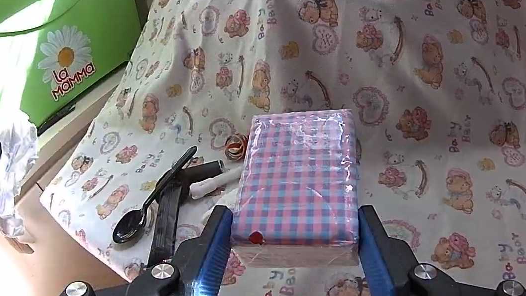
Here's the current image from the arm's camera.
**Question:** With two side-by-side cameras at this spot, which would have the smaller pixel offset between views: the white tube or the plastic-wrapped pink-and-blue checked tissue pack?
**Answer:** The white tube.

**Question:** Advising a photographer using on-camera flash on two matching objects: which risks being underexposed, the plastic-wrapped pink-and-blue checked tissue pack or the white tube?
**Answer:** The white tube.

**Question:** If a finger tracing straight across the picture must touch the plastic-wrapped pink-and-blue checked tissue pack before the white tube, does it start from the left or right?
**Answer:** Right.

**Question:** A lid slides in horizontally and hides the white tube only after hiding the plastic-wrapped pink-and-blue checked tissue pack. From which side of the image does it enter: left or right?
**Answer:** Right.

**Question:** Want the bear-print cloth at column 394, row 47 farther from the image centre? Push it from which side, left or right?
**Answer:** Left.

